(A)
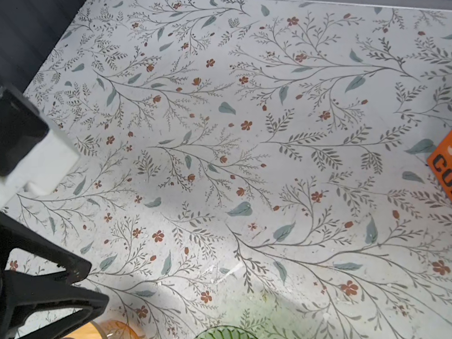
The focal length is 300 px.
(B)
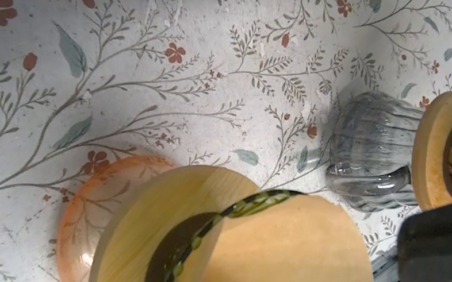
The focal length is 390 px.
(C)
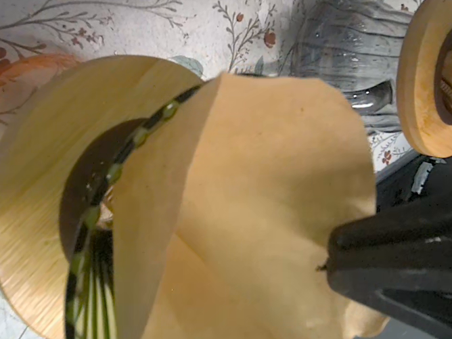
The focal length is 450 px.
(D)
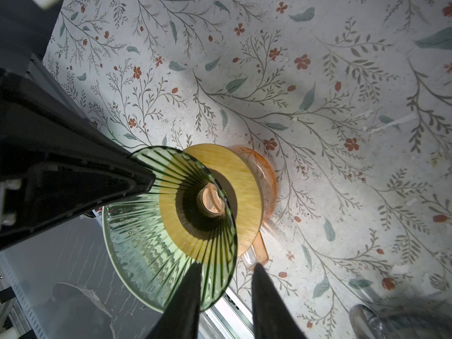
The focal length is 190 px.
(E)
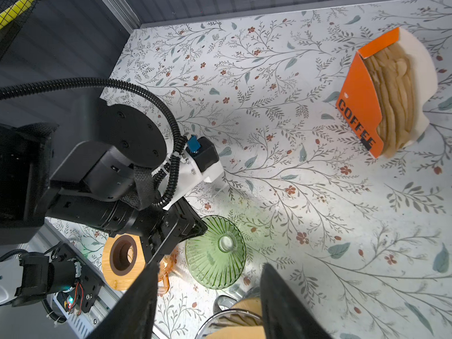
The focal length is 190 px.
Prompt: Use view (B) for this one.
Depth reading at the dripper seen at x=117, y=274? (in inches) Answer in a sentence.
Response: That's 6.4 in.

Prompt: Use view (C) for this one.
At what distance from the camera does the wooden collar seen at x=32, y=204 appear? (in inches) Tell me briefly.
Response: Depth: 5.4 in.

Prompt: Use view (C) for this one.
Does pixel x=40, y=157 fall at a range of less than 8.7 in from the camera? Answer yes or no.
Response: yes

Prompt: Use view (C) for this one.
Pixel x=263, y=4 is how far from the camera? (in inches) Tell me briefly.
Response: Around 12.4 in.

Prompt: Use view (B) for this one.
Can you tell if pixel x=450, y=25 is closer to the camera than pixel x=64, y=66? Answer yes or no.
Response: no

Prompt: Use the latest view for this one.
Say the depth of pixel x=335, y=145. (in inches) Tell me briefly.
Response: Somewhere near 13.8 in.

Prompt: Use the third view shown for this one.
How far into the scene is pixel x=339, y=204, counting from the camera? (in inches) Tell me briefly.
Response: Depth: 5.9 in.

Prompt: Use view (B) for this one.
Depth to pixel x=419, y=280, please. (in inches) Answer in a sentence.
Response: The camera is 4.3 in from pixel x=419, y=280.

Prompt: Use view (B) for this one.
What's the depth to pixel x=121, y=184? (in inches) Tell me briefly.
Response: Somewhere near 10.3 in.

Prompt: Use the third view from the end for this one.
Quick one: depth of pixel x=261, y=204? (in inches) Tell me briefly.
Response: 5.9 in or so.

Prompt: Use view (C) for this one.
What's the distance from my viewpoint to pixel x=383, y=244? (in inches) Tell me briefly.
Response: Around 5.4 in.

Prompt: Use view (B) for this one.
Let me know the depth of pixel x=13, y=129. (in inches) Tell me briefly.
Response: Around 9.0 in.

